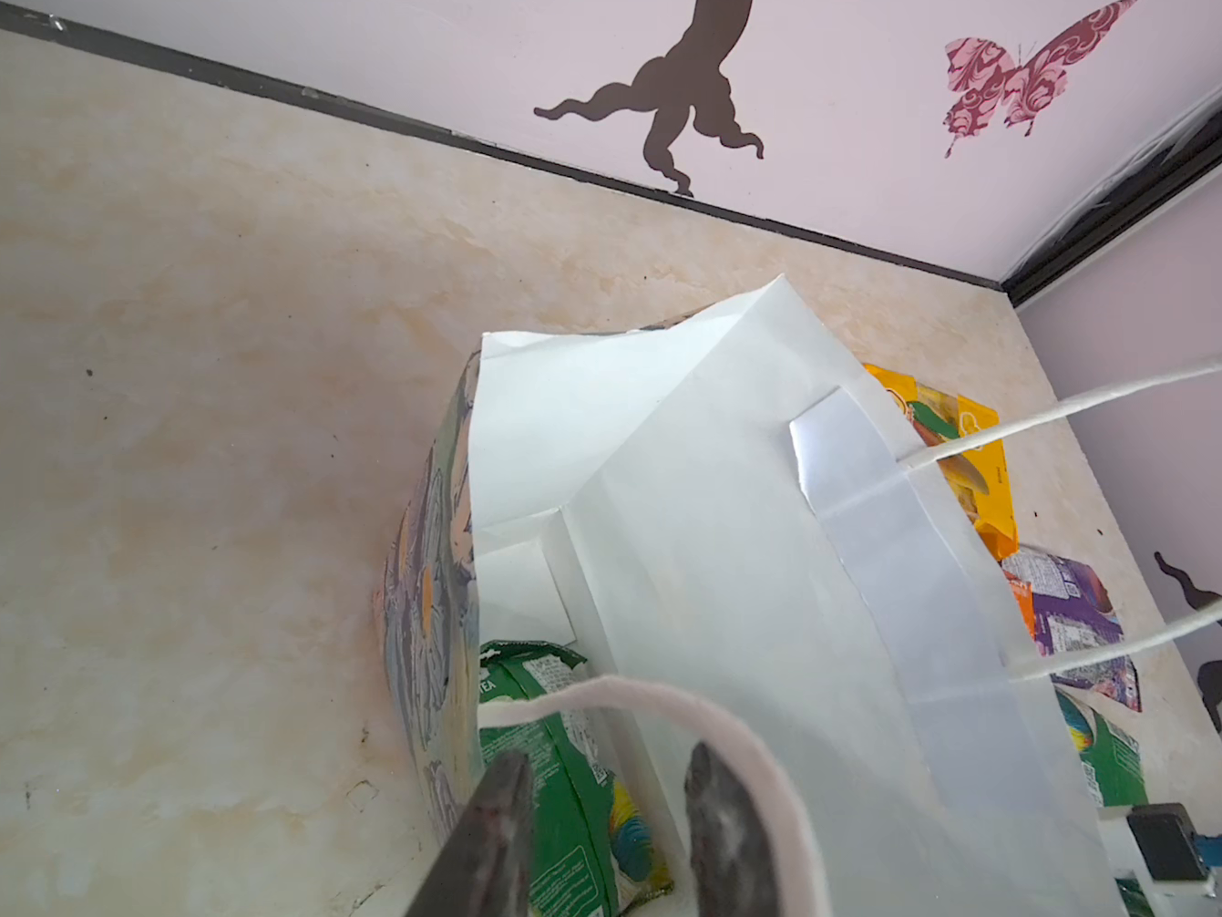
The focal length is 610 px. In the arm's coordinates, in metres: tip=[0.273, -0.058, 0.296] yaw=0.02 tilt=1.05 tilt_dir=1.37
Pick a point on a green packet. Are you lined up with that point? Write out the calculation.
Green packet: pixel (601, 873)
Where the gripper would land, going straight down: (409, 822)
Gap right in the picture ≈ 0.080 m
Gap up in the picture ≈ -0.020 m
Picture right, in the arm's axes = (cos(yaw), sin(yaw)) = (cos(0.02), sin(0.02)) = (1.000, 0.020)
Picture up, in the arm's axes = (-sin(yaw), cos(yaw)) = (-0.020, 1.000)
Move = gap right × picture right + gap up × picture up = 0.080 × (1.000, 0.020) + (-0.020) × (-0.020, 1.000) = (0.080, -0.018) m
New position = tip + move = (0.273, -0.058) + (0.080, -0.018) = (0.353, -0.076) m
Length of the move = √(0.080² + (-0.018)²) = 0.082 m
Lined up (within 0.02 m)? 0.082 ≥ 0.02, so no
